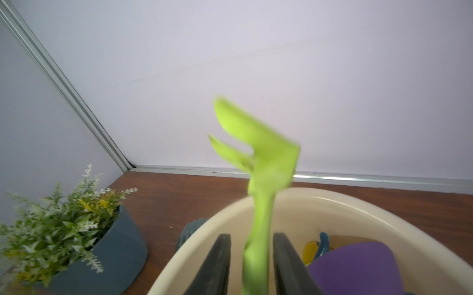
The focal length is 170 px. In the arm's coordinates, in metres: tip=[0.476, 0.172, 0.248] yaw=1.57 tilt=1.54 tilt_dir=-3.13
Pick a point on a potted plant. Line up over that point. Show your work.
Potted plant: pixel (76, 247)
Spot straight below the gripper: (251, 244)
Offset right in the image ~ -0.259 m
Offset up in the image ~ 0.079 m
Image right, in the arm's axes = (cos(yaw), sin(yaw)) = (cos(1.57), sin(1.57)) = (0.001, 1.000)
Image up, in the arm's axes = (-sin(yaw), cos(yaw)) = (-1.000, 0.001)
Move = offset right * image right + offset up * image up = -0.259 * (0.001, 1.000) + 0.079 * (-1.000, 0.001) = (-0.079, -0.259) m
New position = tip + move = (0.476, 0.172) + (-0.079, -0.259) = (0.397, -0.087) m
Distance to move = sqrt((-0.079)**2 + (-0.259)**2) = 0.271 m
Lined up to begin with (within 0.02 m)? 0.271 >= 0.02, so no
